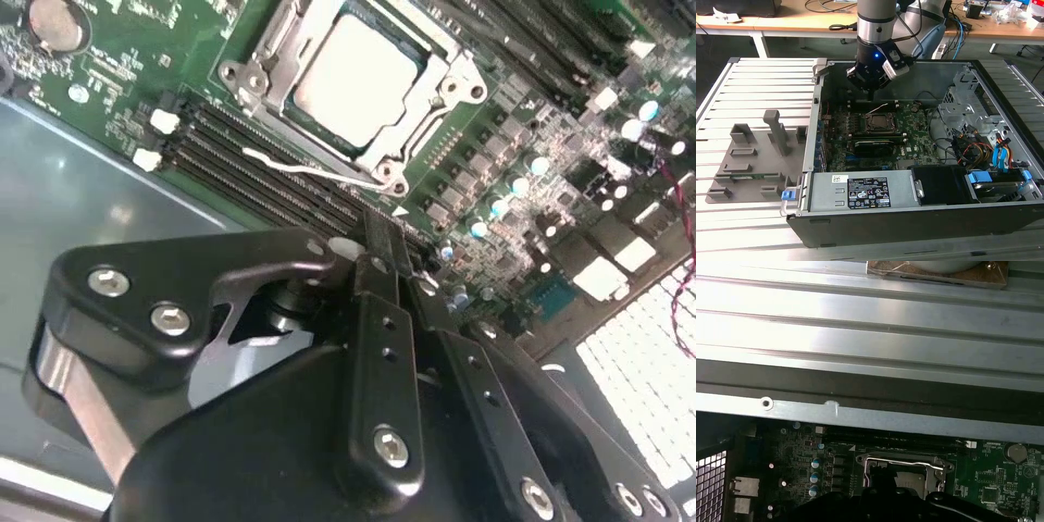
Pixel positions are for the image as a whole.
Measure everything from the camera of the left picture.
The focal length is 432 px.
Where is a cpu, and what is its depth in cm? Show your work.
Pixel: (353, 76)
Edge pixels: (329, 129), (388, 39)
Size in pixels = sqrt((388 - 329)^2 + (129 - 39)^2) = 108 px
Physical size ≈ 4.4 cm
Distance from the camera = focal length * physical size / size in pixels = 432 * 4.4 / 108 = 17.6 cm
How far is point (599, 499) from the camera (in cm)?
7.7
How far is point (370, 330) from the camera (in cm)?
8.7
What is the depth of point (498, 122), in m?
0.200
